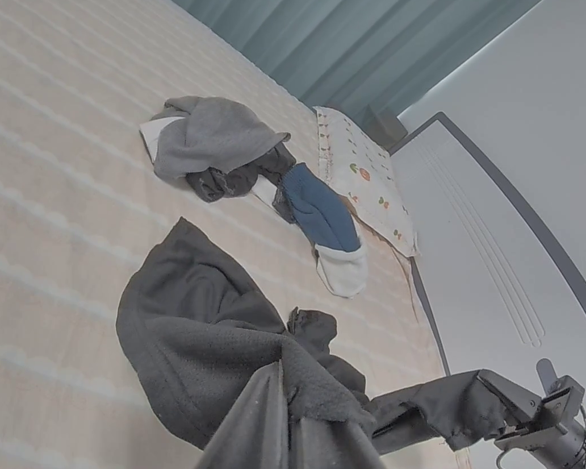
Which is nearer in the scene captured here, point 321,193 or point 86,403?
point 86,403

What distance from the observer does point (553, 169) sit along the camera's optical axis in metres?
0.74

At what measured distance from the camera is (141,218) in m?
0.37

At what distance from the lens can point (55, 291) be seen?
24.4 cm

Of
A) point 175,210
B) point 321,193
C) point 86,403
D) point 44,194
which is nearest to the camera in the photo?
point 86,403

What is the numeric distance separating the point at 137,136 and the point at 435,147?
3.946 feet

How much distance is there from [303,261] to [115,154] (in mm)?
390

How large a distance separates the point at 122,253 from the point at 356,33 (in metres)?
1.52

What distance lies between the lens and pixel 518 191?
819 millimetres

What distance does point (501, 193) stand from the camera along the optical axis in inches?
33.90

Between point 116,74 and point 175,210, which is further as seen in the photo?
point 116,74

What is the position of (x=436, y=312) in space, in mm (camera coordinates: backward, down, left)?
(-850, 244, -444)

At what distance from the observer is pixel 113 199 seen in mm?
351

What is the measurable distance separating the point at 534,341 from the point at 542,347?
0.03 meters

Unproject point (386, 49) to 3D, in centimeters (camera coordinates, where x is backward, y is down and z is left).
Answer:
(-137.9, -99.2, -51.4)

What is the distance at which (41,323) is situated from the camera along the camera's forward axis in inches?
8.65

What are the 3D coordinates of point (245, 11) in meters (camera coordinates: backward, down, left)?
(-1.208, -1.096, 0.231)

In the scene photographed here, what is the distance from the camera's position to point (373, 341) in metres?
0.60

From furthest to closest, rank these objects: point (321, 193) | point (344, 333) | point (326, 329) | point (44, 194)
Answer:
point (321, 193)
point (344, 333)
point (326, 329)
point (44, 194)

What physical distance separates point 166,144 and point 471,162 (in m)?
1.08

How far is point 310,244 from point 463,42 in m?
1.57

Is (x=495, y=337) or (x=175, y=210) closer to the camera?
(x=175, y=210)

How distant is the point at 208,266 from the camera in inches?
13.91
